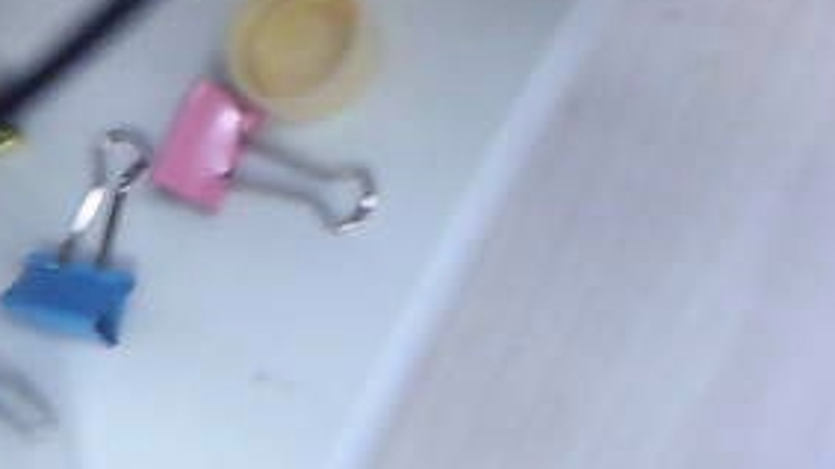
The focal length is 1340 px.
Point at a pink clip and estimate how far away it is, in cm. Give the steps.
Location: (196, 166)
Endpoints: (180, 198), (233, 92)
Span in the image = sqrt((233 - 180)**2 + (198 - 92)**2) = 119 px
True span ~ 2.6 cm
Distance = focal length * true span / span in the image = 1340 * 2.6 / 119 = 29.3 cm
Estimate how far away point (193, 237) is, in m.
0.296
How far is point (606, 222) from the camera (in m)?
0.329
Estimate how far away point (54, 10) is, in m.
0.322
